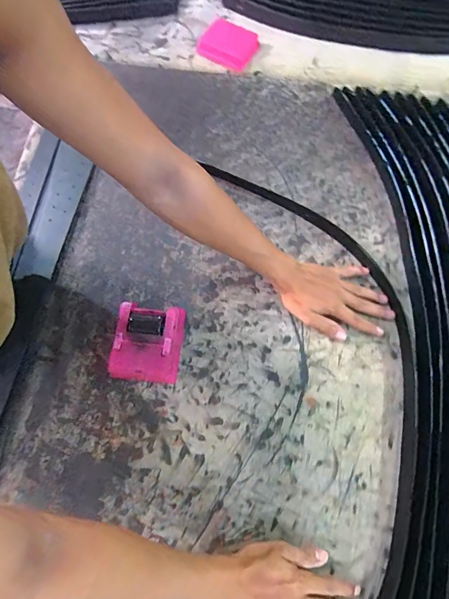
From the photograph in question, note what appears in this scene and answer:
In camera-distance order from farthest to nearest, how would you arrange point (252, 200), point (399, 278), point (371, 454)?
point (252, 200) > point (399, 278) > point (371, 454)

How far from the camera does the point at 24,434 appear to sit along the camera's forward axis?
20.83 inches

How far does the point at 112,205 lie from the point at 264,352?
36.6 centimetres

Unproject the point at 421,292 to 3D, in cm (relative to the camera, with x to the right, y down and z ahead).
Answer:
(33.2, -1.2, 59.8)

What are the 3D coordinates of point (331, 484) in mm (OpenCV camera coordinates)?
(149, 256, 495)

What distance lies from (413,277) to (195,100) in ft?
1.70

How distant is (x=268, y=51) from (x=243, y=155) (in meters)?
0.27

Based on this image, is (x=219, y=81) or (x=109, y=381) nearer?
(x=109, y=381)

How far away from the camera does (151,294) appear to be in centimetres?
58.2

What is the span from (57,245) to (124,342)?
0.22 metres

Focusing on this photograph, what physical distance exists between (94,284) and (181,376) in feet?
0.70

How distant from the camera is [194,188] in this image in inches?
16.05

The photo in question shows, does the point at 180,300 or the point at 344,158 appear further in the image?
the point at 344,158

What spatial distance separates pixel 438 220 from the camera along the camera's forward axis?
58.5cm

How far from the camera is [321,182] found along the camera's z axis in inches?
24.67

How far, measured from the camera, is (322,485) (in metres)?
0.49

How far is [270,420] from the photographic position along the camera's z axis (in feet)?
1.71

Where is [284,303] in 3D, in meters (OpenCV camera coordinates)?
(0.093, 0.006, 0.550)

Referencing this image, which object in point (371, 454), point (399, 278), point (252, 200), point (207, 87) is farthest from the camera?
point (207, 87)

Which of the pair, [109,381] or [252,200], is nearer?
[109,381]

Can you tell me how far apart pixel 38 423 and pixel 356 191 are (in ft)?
2.09

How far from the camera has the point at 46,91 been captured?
28.1 cm

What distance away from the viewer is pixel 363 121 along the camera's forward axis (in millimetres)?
643
